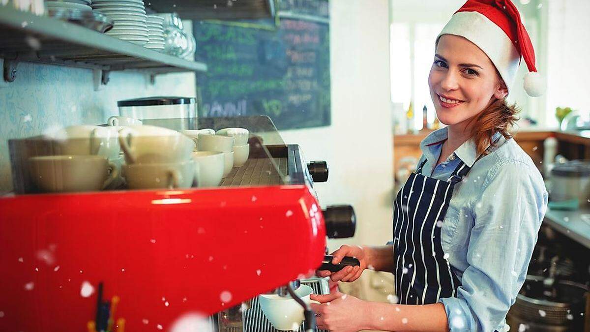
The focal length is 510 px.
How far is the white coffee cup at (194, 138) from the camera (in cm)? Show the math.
Edges: (181, 131), (215, 131)
Actual size ≈ 6.2 cm
Apparent size = 215 - 181 = 34 px
Distance = focal length × actual size / apparent size = 510 × 6.2 / 34 = 93.0 cm
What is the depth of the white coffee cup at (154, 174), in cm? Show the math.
Edges: (123, 177), (195, 172)
Actual size ≈ 9.6 cm
Apparent size = √((195 - 123)² + (177 - 172)²) = 72 px
Distance = focal length × actual size / apparent size = 510 × 9.6 / 72 = 68.0 cm
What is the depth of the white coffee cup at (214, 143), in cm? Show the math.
Edges: (196, 142), (233, 144)
Actual size ≈ 6.6 cm
Apparent size = √((233 - 196)² + (144 - 142)²) = 37 px
Distance = focal length × actual size / apparent size = 510 × 6.6 / 37 = 91.0 cm
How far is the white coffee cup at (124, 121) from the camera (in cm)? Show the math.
Edges: (107, 121), (141, 121)
Actual size ≈ 7.4 cm
Apparent size = 141 - 107 = 34 px
Distance = focal length × actual size / apparent size = 510 × 7.4 / 34 = 111.0 cm
